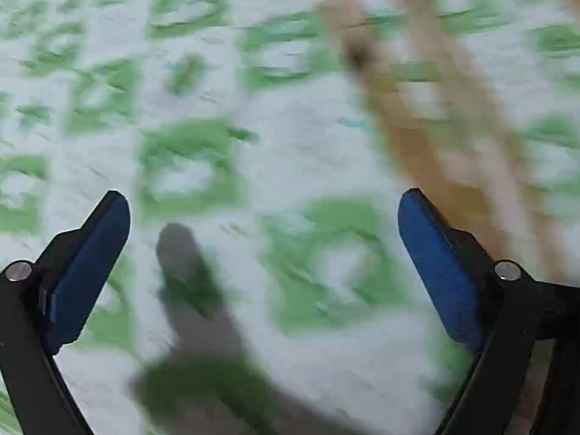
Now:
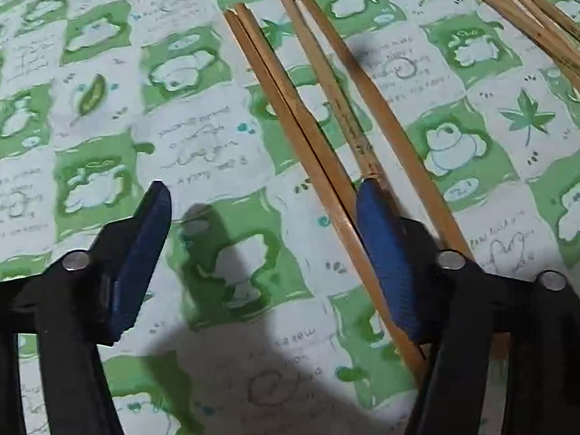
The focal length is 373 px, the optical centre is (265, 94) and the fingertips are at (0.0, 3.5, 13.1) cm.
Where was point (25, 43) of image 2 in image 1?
[108, 15]
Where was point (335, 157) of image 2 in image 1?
[442, 160]
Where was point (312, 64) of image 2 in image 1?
[422, 61]
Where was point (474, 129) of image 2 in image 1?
[573, 144]
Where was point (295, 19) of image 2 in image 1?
[402, 13]
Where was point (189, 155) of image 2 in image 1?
[291, 146]
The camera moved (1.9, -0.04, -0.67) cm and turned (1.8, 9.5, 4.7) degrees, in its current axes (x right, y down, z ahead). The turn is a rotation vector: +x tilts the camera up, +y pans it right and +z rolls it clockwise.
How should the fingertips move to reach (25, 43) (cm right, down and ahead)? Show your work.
Match in image 1: (108, 15)
Lens distortion: too large to triangulate
Estimated depth ~ 20.3 cm
Right of the camera ~ -15.5 cm
Down from the camera ~ -3.3 cm
From the fingertips = (right, down, depth) - fingertips = (-15.5, -3.3, 20.3) - (0.0, 3.5, 13.1) = (-15.5, -6.8, 7.2) cm
Between the fingers? no
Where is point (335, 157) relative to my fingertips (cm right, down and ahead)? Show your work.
Match in image 1: (442, 160)
Lens distortion: too large to triangulate
Estimated depth ~ 13.9 cm
Right of the camera = (x - centre x) * depth / focal length = (335 - 265) * 13.9 / 373 = 2.6 cm
Down from the camera = (y - centre y) * depth / focal length = (157 - 94) * 13.9 / 373 = 2.3 cm
From the fingertips = (right, down, depth) - fingertips = (2.6, 2.3, 13.9) - (0.0, 3.5, 13.1) = (2.6, -1.2, 0.8) cm
Between the fingers? maybe
